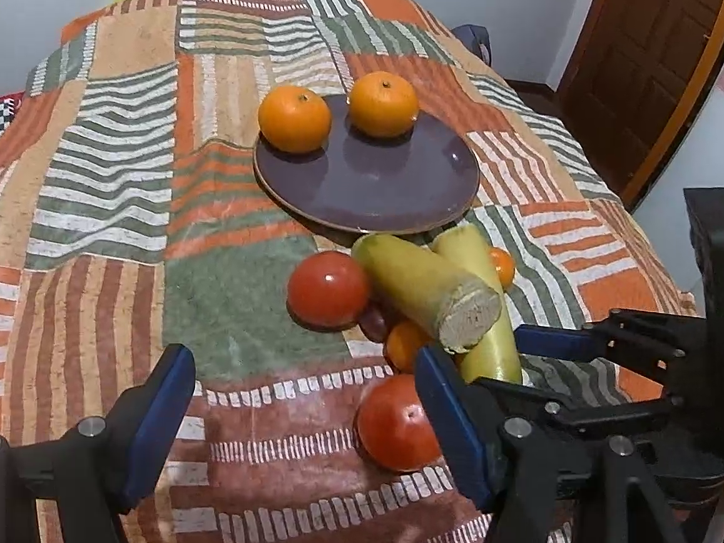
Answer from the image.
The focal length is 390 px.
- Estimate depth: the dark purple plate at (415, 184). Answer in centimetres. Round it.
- Measured from the camera, the dark purple plate at (415, 184) is 31 centimetres away.
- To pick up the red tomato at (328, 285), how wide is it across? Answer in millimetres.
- The real width of the red tomato at (328, 285) is roughly 47 millimetres.
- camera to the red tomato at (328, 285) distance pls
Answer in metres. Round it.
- The red tomato at (328, 285) is at a depth of 0.21 metres.
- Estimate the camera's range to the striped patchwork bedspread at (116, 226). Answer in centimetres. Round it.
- The z-distance from the camera to the striped patchwork bedspread at (116, 226) is 27 centimetres.
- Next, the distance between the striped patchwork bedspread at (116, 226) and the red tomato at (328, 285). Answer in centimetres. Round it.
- The straight-line distance between the striped patchwork bedspread at (116, 226) and the red tomato at (328, 285) is 17 centimetres.
